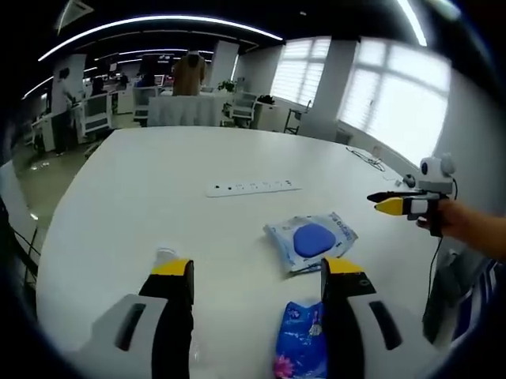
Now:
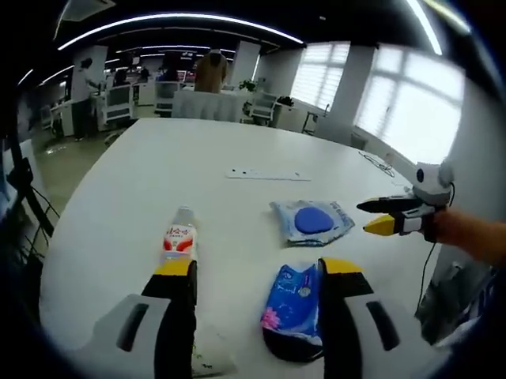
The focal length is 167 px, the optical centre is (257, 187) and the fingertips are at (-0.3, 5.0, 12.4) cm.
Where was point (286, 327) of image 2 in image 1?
[300, 373]
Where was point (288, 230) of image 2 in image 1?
[287, 258]
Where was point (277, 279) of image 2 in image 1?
[283, 319]
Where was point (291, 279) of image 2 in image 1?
[299, 318]
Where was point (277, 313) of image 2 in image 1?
[290, 360]
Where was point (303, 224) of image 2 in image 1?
[303, 246]
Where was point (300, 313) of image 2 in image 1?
[313, 355]
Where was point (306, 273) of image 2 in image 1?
[315, 308]
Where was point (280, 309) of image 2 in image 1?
[291, 354]
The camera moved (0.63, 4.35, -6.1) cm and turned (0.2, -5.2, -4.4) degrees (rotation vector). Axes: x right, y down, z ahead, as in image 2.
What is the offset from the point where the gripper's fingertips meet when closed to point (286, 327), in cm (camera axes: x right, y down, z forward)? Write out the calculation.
Match in image 1: (300, 373)
Lens distortion: too large to triangulate
Estimated depth ≈ 14.5 cm
Right of the camera ≈ 3.4 cm
Down from the camera ≈ 16.8 cm
Offset = (right, down, depth) − fingertips = (3.4, 16.8, 14.5) − (-0.3, 5.0, 12.4) = (3.7, 11.8, 2.1) cm
Between the fingers? no
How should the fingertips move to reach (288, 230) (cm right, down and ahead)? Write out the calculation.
Match in image 1: (287, 258)
Lens distortion: too large to triangulate
Estimated depth ≈ 32.2 cm
Right of the camera ≈ 6.1 cm
Down from the camera ≈ 8.5 cm
Offset = (right, down, depth) − fingertips = (6.1, 8.5, 32.2) − (-0.3, 5.0, 12.4) = (6.4, 3.5, 19.8) cm
Between the fingers? no
